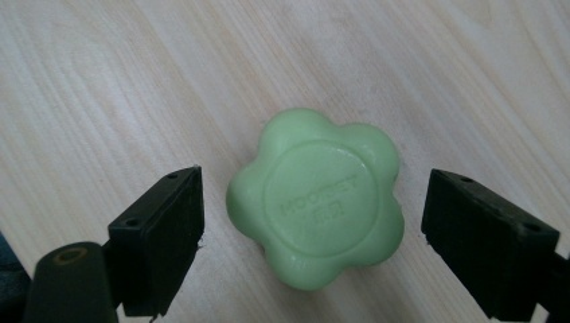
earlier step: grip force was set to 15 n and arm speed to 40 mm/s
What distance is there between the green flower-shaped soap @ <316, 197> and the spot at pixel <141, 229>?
Around 55 mm.
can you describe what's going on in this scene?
a pale green, flower-shaped object with five rounded lobes sits on a light wood-grain surface. two black gripper fingers are open on either side of it. there's faint raised or stamped lettering in the circle at its center.
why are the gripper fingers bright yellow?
they aren't yellow, the gripper fingers are black.
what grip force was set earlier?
the grip force was set to 15 n.
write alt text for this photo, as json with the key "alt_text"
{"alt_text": "a pale green flower-shaped object on a light wood-grain surface, between two black gripper fingers"}
